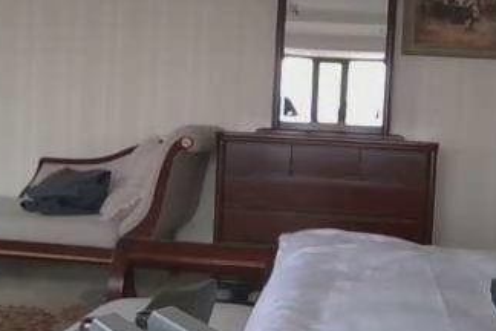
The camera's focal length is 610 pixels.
From the camera, how far is the black fabric at pixel 66,192 (feet)? Just the number.
Answer:
10.4
